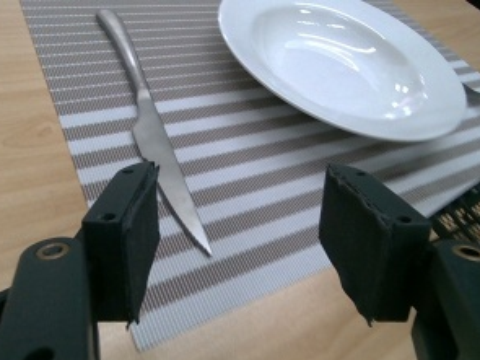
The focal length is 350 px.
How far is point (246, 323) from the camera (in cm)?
17.1
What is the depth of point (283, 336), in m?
0.172
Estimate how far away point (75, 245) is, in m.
0.073
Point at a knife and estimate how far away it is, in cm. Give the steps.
Position in the image: (153, 129)
Opposite edges: (134, 141), (164, 129)
Apparent span = √((164 - 134)² + (141 - 129)²) = 32 px
Real span ≈ 2.2 cm
Depth = focal length × real span / apparent span = 350 × 2.2 / 32 = 24.1 cm
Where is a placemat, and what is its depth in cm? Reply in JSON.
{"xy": [264, 171], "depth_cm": 23.3}
